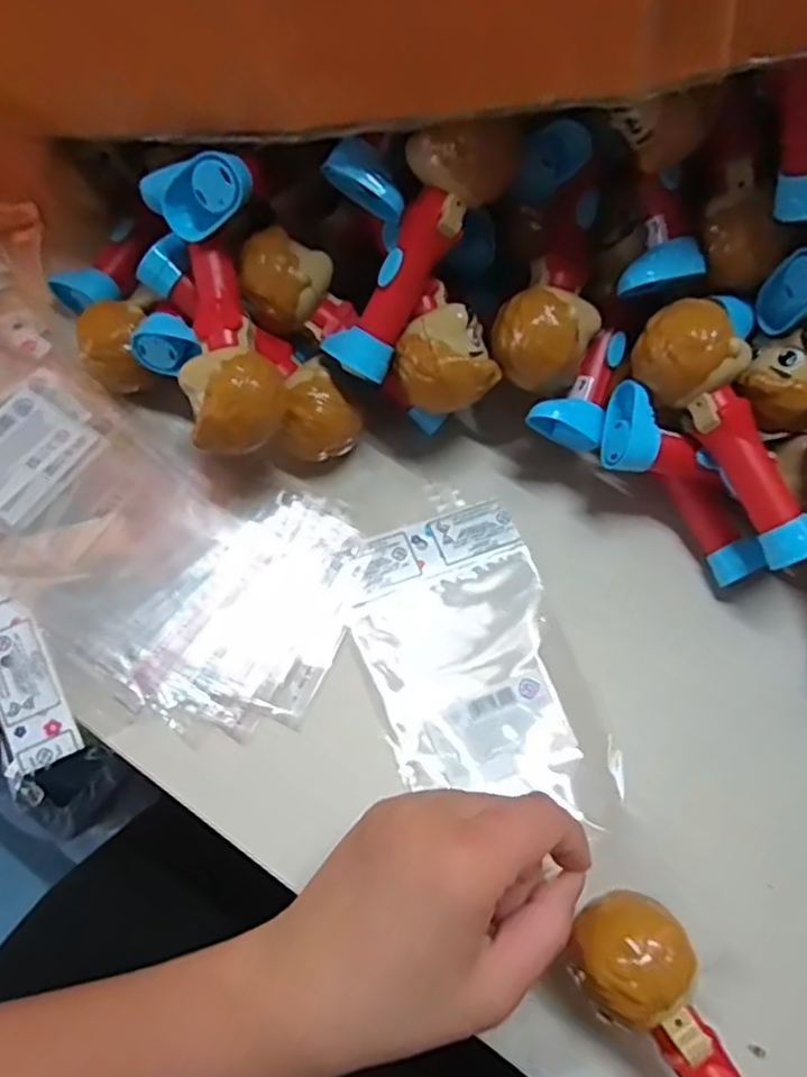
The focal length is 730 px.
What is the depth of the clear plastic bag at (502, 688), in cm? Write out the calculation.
Edges: (454, 507), (595, 831)
Actual size ≈ 16.3 cm
Size in the image = √((595 − 454)² + (831 − 507)²) = 353 px
Distance = focal length × actual size / size in the image = 730 × 16.3 / 353 = 33.7 cm
